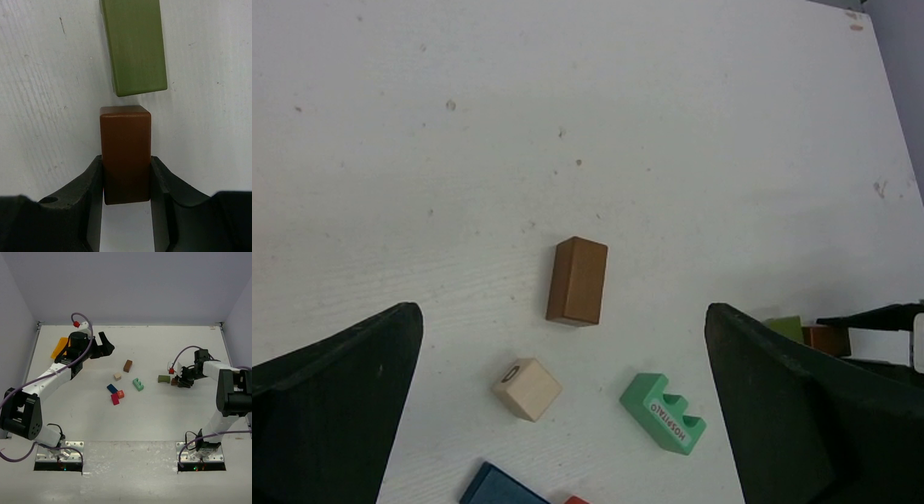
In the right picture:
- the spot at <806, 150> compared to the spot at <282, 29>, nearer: the spot at <282, 29>
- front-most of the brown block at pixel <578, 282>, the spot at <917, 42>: the brown block at pixel <578, 282>
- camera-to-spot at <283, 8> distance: 30.8 centimeters
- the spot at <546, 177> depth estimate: 37.7 centimeters
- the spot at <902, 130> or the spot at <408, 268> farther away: the spot at <902, 130>
